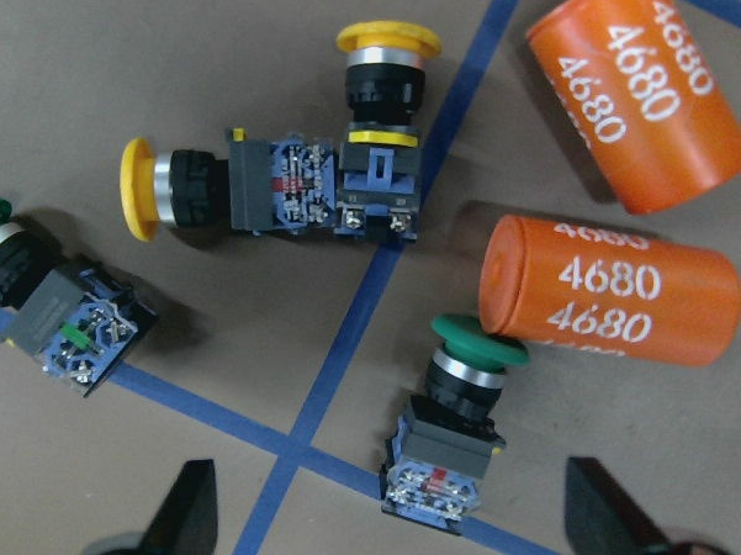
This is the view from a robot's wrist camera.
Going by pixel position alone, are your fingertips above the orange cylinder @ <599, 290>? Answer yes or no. No.
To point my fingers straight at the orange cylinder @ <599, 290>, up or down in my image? up
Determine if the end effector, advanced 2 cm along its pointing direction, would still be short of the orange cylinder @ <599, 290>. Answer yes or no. Yes.
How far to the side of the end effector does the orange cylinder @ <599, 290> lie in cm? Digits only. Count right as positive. +7.2
